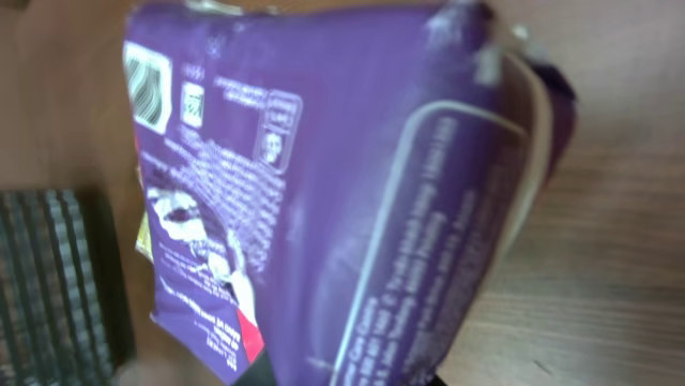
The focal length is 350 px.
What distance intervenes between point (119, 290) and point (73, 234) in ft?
0.409

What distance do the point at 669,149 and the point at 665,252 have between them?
0.160ft

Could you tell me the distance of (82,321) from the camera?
1.812 feet

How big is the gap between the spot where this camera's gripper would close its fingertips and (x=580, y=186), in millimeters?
156

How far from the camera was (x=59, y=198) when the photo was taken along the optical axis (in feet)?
1.778

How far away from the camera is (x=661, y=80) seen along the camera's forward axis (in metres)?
0.155

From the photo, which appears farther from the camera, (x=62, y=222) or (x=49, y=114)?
(x=49, y=114)

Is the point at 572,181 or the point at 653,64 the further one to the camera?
the point at 572,181

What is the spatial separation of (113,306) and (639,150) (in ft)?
2.349

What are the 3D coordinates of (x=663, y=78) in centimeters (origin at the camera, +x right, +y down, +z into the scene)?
(14.6, -5.0, 15.5)

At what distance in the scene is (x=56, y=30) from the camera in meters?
0.617

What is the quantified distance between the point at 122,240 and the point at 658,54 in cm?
67.4

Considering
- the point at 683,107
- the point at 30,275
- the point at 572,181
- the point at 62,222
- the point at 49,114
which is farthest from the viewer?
the point at 49,114

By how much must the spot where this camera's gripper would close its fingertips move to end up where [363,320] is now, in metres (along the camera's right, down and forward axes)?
(0.004, -0.014, -0.038)

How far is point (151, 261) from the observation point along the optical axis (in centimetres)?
52.0

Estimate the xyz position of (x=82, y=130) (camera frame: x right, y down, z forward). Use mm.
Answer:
(-457, -109, 613)

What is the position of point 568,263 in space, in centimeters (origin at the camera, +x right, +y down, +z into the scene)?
(12.6, 3.9, 18.8)

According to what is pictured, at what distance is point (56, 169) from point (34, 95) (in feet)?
0.570

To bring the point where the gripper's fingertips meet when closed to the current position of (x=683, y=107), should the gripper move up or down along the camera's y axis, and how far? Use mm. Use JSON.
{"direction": "up", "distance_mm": 72}

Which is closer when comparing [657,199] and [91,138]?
[657,199]

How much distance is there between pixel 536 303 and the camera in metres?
0.201

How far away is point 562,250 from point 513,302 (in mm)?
44

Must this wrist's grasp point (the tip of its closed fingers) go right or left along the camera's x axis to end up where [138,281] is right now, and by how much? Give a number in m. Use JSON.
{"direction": "left", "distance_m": 0.327}

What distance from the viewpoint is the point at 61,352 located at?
53.0 cm

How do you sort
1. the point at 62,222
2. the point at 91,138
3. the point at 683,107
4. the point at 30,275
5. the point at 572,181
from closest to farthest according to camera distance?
the point at 683,107 → the point at 572,181 → the point at 30,275 → the point at 62,222 → the point at 91,138

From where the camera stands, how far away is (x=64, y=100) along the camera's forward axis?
0.647 meters

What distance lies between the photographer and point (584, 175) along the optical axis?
6.99 inches
